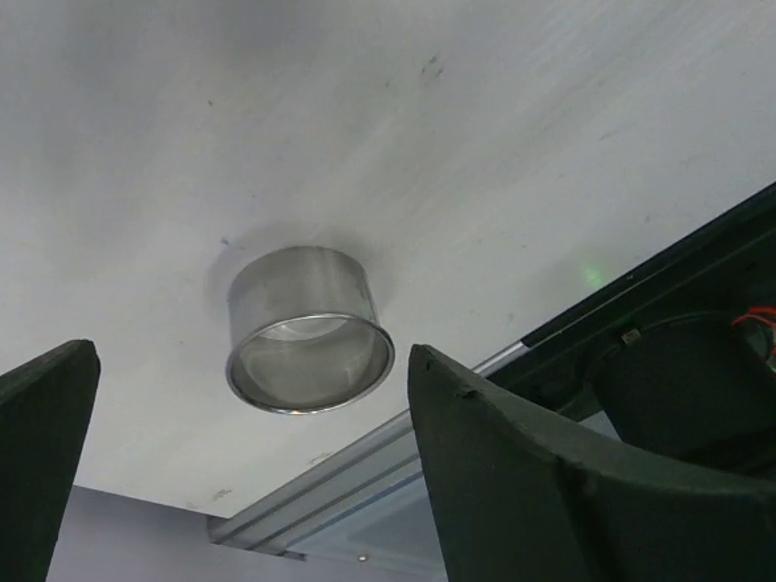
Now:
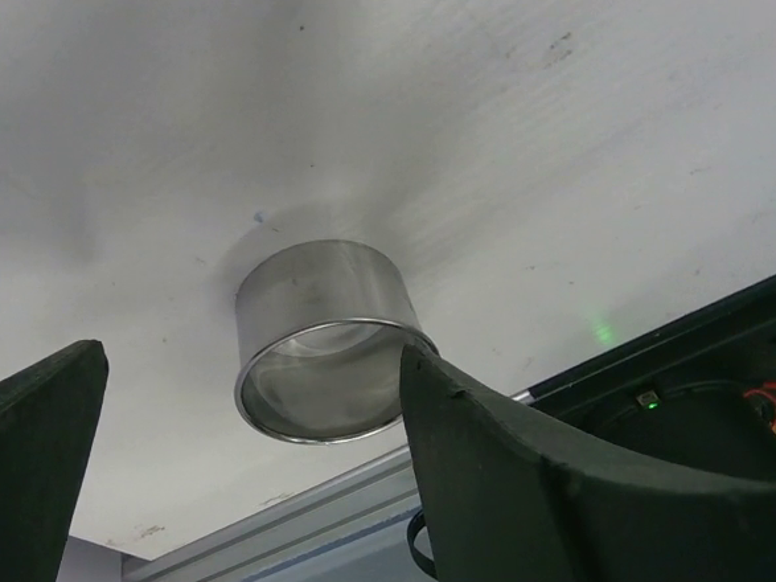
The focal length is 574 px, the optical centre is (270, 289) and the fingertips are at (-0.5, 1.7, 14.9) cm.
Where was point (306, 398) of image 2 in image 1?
[288, 377]
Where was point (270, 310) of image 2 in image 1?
[249, 310]
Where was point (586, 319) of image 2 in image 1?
[551, 272]
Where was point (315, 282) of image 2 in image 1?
[280, 285]
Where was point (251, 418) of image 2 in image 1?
[245, 396]
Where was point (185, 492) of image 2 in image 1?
[239, 459]
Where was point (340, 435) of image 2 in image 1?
[327, 403]
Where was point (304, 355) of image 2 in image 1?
[295, 338]
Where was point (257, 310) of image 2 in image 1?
[240, 311]
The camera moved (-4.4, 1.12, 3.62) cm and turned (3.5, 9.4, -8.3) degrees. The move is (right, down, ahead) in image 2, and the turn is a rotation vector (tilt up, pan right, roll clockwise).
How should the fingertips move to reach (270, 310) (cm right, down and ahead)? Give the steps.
Same point in image 1: (249, 310)
Lens distortion: small
Without the rotation = (249, 310) rotated by (-3.5, -9.4, 8.3) degrees = (148, 336)
Parallax in x = 148 − 270 = -122 px
Pixels from centre = 148 − 270 = -122 px
Depth = (focal length × move right − pixels from centre × move ahead) ÷ parallax = (574 × (-4.4) − (-122) × 3.62) ÷ (-122) = (-2525.6 − (-441.64)) ÷ (-122) = -2083.96 ÷ (-122) = 17.1 cm
Right of the camera = (x − centre x) × depth ÷ focal length = (270 − 270) × 17.1 ÷ 574 = 0.0 cm
Down from the camera = (y − centre y) × depth ÷ focal length = (310 − 289) × 17.1 ÷ 574 = 0.6 cm
Offset = (right, down, depth) − fingertips = (0.0, 0.6, 17.1) − (-0.5, 1.7, 14.9) = (0.5, -1.1, 2.2) cm
Between the fingers? no
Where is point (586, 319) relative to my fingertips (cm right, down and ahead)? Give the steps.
Same point in image 1: (551, 272)
Lens distortion: small
Without the rotation = (551, 272) rotated by (-3.5, -9.4, 8.3) degrees = (440, 339)
Parallax in x = 440 − 586 = -146 px
Pixels from centre = 440 − 270 = 170 px
Depth = (focal length × move right − pixels from centre × move ahead) ÷ parallax = (574 × (-4.4) − 170 × 3.62) ÷ (-146) = (-2525.6 − 615.4) ÷ (-146) = -3141 ÷ (-146) = 21.5 cm
Right of the camera = (x − centre x) × depth ÷ focal length = (586 − 270) × 21.5 ÷ 574 = 11.8 cm
Down from the camera = (y − centre y) × depth ÷ focal length = (319 − 289) × 21.5 ÷ 574 = 1.1 cm
Offset = (right, down, depth) − fingertips = (11.8, 1.1, 21.5) − (-0.5, 1.7, 14.9) = (12.3, -0.6, 6.6) cm
Between the fingers? no
